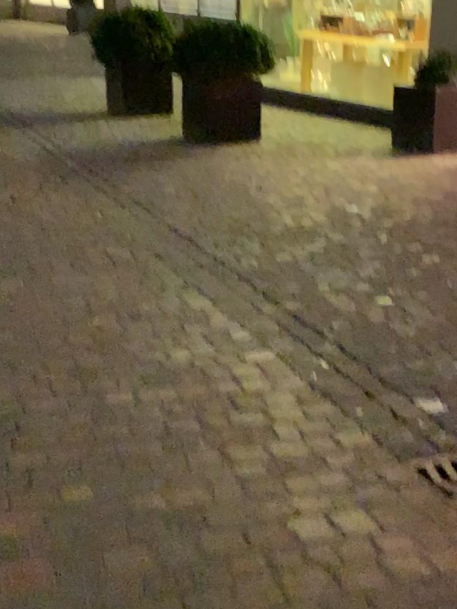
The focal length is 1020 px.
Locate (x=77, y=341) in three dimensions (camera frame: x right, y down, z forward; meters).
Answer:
(-0.53, 0.13, 3.68)

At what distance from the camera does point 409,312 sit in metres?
4.13

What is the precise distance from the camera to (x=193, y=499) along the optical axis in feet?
8.67

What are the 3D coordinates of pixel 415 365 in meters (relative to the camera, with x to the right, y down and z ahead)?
(0.66, 0.22, 3.60)

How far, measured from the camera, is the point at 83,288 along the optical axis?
427 cm

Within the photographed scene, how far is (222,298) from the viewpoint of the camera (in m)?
4.25

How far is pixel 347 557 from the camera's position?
7.88 ft

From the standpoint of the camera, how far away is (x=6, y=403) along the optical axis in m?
3.15

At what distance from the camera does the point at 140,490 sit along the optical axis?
2.68 m

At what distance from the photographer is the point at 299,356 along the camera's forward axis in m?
3.66

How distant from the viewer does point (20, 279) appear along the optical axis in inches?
171
